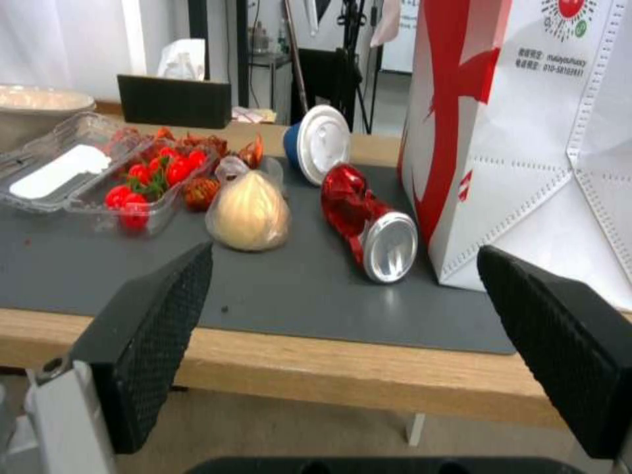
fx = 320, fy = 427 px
3D distance between pixel [295, 408] and the can near [368, 220] = 961 millimetres.
the can near [368, 220] depth (from camera) = 311 millimetres.
camera range to pixel [529, 235] = 287 millimetres.
pixel [295, 408] observed depth = 1139 millimetres.
sensor-to-pixel [428, 162] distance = 353 millimetres.
